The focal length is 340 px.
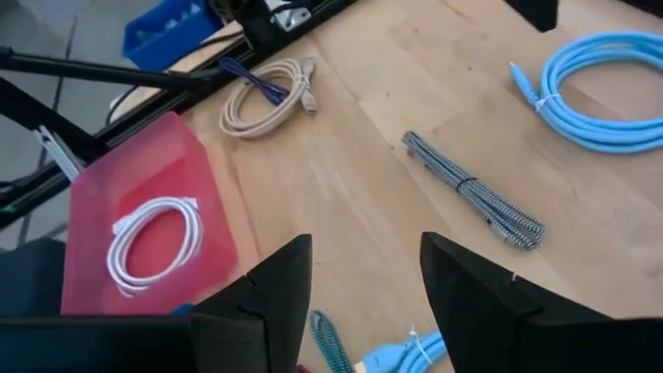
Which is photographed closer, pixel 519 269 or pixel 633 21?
pixel 519 269

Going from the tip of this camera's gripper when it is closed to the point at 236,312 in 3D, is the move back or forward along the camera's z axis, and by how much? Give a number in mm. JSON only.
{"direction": "back", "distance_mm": 51}

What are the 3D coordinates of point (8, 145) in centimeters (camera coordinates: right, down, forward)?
(-277.4, -37.2, 281.5)

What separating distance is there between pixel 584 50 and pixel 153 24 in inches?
101.09

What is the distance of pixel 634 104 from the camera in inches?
12.13

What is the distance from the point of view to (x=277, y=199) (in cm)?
41.2

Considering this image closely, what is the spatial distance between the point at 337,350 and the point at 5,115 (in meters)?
0.573

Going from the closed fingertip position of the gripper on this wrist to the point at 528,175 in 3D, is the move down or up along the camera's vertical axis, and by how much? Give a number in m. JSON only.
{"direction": "up", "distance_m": 0.031}

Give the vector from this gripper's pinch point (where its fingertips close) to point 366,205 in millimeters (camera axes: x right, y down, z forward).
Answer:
(26, 0, 252)

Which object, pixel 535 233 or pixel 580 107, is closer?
pixel 535 233

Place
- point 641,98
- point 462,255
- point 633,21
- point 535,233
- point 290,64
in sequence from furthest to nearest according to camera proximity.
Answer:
point 290,64 > point 633,21 > point 641,98 > point 535,233 > point 462,255

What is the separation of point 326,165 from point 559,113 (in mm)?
246

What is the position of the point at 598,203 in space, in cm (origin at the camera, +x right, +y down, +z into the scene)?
(22.6, 1.2, 28.0)

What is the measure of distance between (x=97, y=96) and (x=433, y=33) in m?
3.018

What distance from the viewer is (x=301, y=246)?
0.301 feet

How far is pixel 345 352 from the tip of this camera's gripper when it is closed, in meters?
0.227

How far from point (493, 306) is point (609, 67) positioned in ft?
1.301

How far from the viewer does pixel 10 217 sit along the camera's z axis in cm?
60.8

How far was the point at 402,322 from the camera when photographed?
291 mm

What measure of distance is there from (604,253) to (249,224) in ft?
1.154

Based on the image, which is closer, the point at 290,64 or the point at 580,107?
the point at 580,107

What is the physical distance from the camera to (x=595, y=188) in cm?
28.7

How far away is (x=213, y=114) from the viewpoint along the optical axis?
0.551 m

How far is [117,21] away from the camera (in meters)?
3.342

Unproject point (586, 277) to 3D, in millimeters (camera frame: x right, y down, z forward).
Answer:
(200, 69, 258)

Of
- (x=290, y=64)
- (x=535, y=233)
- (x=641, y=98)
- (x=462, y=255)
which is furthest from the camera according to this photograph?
(x=290, y=64)

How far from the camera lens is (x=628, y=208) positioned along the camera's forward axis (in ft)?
0.887
